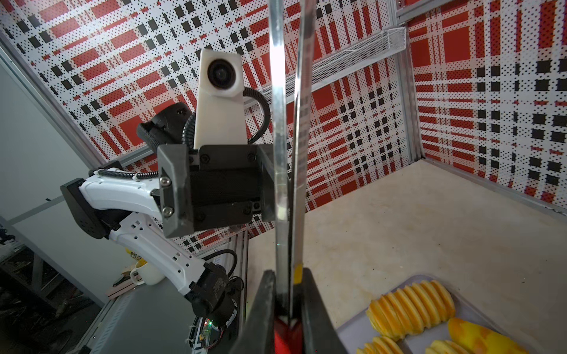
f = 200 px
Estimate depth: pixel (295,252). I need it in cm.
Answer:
7.0 cm.
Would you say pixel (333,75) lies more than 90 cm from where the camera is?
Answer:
No.
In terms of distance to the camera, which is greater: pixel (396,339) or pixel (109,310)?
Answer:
Pixel (109,310).
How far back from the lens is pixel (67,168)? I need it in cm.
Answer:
63.4 cm.
